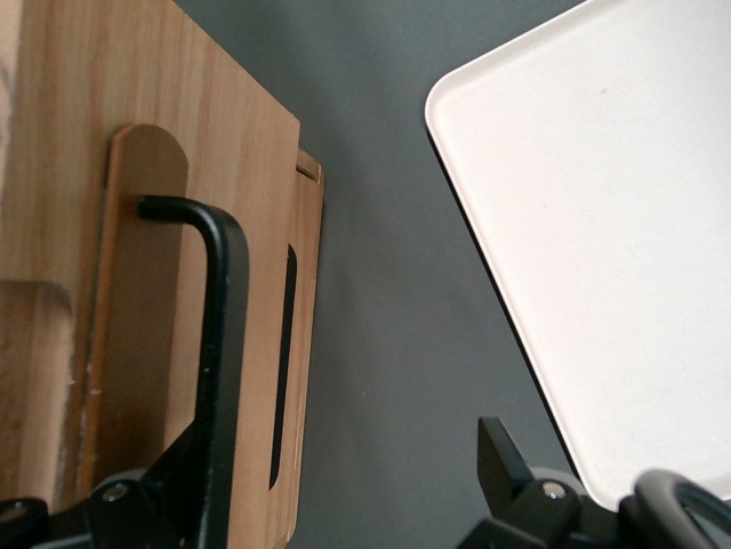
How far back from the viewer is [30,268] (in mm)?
113

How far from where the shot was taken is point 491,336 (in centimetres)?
37.0

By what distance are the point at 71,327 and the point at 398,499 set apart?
1.117 ft

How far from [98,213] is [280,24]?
1.225ft

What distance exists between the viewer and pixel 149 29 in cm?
14.7

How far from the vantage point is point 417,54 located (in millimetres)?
392

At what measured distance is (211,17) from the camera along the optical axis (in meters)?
0.45

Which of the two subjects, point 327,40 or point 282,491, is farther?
point 327,40

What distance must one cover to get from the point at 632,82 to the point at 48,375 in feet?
1.36

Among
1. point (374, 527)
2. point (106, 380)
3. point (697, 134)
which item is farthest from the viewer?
point (374, 527)

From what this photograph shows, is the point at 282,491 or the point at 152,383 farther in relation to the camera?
the point at 282,491

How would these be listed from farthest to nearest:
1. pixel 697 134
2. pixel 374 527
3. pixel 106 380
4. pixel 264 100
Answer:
pixel 374 527 → pixel 697 134 → pixel 264 100 → pixel 106 380

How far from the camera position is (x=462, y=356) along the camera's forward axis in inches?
14.81

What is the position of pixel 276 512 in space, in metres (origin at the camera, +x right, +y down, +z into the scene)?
(-0.078, 0.198, 0.363)

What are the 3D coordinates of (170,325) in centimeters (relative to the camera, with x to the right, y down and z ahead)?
(-7.2, 1.8, 15.7)

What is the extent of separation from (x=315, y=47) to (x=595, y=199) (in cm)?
28.8

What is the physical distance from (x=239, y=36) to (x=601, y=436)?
0.49 meters

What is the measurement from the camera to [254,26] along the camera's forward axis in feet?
1.43

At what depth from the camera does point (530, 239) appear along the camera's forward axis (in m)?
0.36

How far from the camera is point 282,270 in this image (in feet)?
0.81

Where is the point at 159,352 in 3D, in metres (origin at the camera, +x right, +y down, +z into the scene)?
(-0.073, 0.027, 0.151)

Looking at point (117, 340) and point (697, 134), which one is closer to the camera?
point (117, 340)

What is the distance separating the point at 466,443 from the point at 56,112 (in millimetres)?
358
